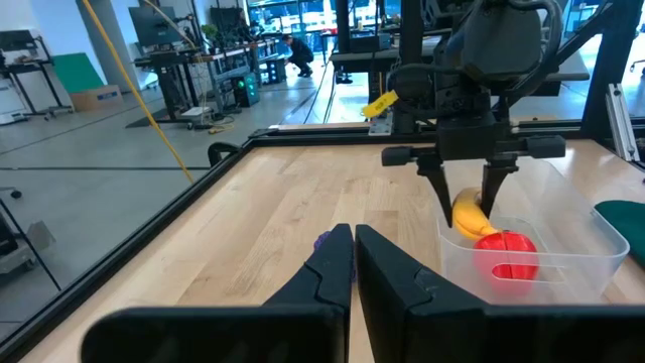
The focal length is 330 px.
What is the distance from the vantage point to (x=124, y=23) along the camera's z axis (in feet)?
16.386

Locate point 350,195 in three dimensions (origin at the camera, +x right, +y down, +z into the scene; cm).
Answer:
(4.1, 1.7, 53.8)

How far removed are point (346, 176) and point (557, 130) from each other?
0.451 metres

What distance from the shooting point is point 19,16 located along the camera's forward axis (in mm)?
4859

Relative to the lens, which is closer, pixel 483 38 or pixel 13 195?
pixel 483 38

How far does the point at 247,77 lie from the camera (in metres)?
4.791

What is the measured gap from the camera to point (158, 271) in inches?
15.99

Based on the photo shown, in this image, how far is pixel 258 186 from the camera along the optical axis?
0.600m

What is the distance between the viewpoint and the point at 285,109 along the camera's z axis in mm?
4470

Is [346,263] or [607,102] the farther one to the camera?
[607,102]

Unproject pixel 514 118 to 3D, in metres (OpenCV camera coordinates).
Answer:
(0.436, -0.152, 0.746)

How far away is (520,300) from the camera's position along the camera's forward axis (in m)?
0.290

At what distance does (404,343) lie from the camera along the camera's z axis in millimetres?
62

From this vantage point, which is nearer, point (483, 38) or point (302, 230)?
point (483, 38)

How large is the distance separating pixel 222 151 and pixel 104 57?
6772mm

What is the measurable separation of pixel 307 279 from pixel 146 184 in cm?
318.7

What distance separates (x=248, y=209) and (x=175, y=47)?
4091 millimetres
